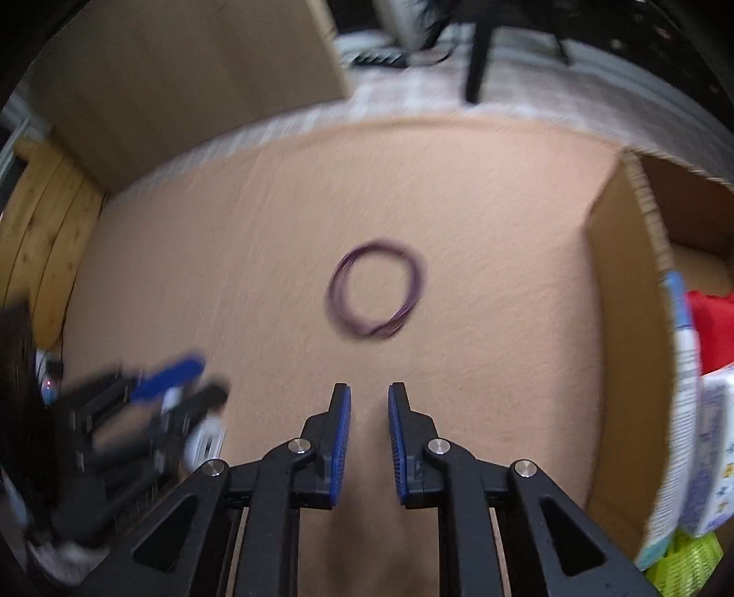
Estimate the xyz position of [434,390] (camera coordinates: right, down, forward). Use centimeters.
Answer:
(3.2, 3.4, 13.0)

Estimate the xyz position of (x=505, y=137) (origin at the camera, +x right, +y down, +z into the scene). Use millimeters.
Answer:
(97, -128, 152)

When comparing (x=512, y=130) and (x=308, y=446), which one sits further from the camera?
(x=512, y=130)

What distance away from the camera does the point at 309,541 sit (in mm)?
125

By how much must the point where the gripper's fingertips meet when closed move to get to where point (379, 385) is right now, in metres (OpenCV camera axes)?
(0.004, -0.004, 0.009)

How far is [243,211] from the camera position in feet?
0.656

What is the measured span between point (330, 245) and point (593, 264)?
6.14 inches

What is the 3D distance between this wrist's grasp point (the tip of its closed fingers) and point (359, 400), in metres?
0.012

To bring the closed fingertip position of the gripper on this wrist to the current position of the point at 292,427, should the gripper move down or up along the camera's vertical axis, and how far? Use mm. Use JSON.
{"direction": "down", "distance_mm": 24}

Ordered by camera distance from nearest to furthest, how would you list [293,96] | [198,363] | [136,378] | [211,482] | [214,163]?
[211,482] < [136,378] < [198,363] < [293,96] < [214,163]

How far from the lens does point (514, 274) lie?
13.2 cm

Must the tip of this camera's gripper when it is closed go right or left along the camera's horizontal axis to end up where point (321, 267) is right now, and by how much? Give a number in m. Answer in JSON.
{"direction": "left", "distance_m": 0.028}

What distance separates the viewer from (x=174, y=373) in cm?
15.4

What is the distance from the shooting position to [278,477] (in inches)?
2.47

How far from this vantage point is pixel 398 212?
15.9cm

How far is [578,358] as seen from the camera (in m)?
0.112

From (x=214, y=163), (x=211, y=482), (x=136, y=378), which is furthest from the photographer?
(x=214, y=163)

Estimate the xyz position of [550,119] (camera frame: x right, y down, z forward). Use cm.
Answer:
(14.7, -16.1, 14.9)

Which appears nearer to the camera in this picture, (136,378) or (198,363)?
(136,378)

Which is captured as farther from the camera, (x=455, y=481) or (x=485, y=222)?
(x=485, y=222)

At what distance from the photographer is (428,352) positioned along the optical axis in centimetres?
13.5

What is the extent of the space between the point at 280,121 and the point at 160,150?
230 mm

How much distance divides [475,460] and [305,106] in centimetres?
31.6

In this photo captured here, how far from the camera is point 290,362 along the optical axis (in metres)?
0.155

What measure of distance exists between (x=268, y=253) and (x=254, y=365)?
7.5 cm

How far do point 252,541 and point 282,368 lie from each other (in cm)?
11.8

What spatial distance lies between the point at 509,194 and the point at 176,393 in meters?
0.243
